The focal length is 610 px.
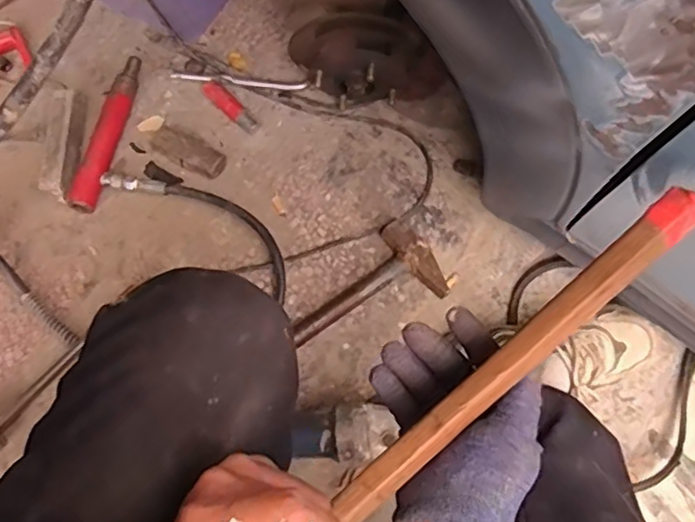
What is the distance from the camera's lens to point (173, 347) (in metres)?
0.41

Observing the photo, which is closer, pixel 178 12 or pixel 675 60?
pixel 675 60

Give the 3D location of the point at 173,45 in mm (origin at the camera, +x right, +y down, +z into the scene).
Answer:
(-290, -359, 986)

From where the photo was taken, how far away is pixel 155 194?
0.89 m

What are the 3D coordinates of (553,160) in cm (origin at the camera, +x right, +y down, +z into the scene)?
(20.0, -9.9, 60.1)

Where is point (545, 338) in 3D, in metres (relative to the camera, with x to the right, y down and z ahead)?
(0.130, 0.050, 0.412)

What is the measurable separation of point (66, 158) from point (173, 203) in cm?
16.6

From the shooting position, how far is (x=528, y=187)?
26.89 inches

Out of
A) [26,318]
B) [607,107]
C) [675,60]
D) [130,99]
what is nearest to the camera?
[675,60]

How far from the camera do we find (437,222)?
2.933ft

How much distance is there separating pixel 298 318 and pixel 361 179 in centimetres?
23.1

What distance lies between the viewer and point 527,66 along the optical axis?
49.9 centimetres

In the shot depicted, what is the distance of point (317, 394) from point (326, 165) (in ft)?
1.11

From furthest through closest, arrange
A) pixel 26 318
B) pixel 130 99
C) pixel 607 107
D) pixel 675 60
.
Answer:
pixel 130 99 → pixel 26 318 → pixel 607 107 → pixel 675 60

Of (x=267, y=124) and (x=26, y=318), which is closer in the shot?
(x=26, y=318)

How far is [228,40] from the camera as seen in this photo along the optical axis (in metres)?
1.00

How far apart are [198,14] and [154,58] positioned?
109 mm

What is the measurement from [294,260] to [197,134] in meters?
0.26

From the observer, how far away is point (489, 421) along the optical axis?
410 millimetres

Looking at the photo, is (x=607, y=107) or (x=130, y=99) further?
(x=130, y=99)

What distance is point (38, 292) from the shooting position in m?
0.84

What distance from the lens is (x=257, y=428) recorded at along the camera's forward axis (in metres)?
0.43

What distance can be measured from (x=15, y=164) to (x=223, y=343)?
666mm
